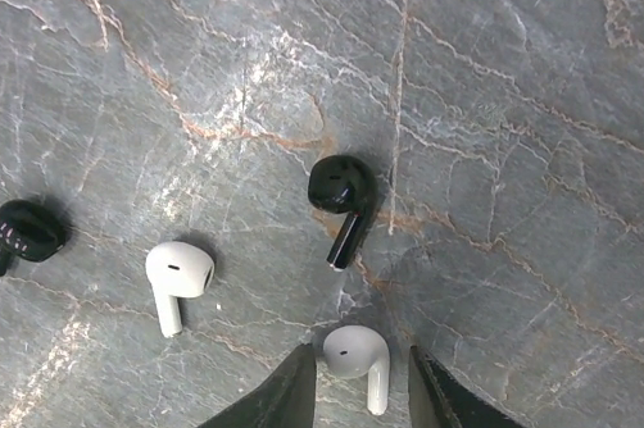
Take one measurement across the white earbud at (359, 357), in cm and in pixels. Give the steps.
True span ≈ 2.3 cm
Endpoints: (334, 331), (388, 386)
Span in pixels = √((388 - 334)² + (386 - 331)²) = 77 px
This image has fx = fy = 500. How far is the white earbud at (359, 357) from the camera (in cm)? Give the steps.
Distance = focal length · true span / span in pixels = 500 · 2.3 / 77 = 14.9 cm
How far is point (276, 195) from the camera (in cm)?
13.9
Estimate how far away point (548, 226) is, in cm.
13.5
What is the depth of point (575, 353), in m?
0.147
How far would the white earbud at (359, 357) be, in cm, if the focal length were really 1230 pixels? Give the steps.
Distance = focal length · true span / span in pixels = 1230 · 2.3 / 77 = 36.7 cm
